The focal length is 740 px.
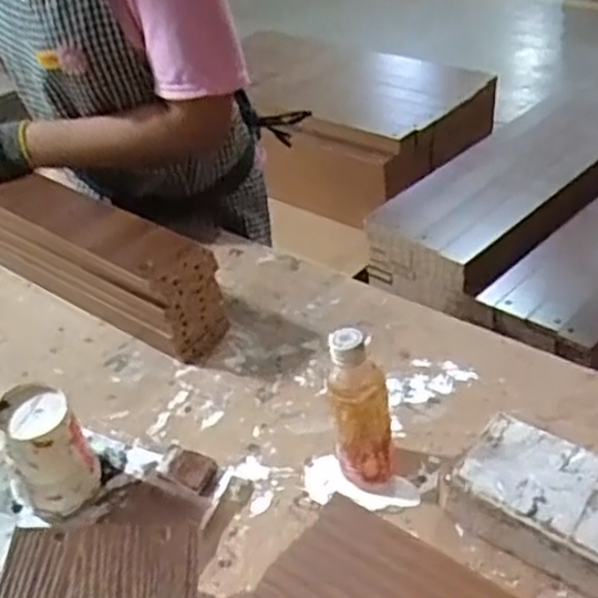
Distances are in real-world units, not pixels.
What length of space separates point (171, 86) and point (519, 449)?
61.8cm

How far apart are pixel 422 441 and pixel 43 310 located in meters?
0.57

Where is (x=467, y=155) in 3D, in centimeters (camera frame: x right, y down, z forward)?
(50.7, -43.0, 222.1)

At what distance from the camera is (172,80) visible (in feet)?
3.08

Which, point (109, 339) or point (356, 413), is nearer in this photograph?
point (356, 413)

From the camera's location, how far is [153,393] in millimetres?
885

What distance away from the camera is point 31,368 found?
0.96 metres

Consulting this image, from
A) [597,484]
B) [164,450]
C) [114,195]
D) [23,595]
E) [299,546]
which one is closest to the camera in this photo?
[23,595]

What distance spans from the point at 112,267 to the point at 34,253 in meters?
0.21

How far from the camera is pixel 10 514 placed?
2.487 feet

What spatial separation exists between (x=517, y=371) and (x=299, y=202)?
2.15 metres

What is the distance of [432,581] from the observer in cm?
50.9

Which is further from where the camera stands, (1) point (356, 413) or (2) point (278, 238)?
(2) point (278, 238)

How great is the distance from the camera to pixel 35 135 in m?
1.05

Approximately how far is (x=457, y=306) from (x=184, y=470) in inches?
46.50

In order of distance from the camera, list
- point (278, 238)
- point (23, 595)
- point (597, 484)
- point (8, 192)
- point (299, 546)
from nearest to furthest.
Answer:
1. point (23, 595)
2. point (299, 546)
3. point (597, 484)
4. point (8, 192)
5. point (278, 238)

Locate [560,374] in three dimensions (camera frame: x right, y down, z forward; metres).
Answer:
(0.291, 0.084, 0.806)

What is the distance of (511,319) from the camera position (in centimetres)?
171.7

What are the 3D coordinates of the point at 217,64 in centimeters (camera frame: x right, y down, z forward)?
(-10.2, -29.5, 95.7)

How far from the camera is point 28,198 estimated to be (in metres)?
1.01

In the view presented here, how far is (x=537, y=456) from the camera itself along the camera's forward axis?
644 millimetres

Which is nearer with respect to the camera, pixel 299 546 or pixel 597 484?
pixel 299 546

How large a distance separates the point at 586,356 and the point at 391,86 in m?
1.38
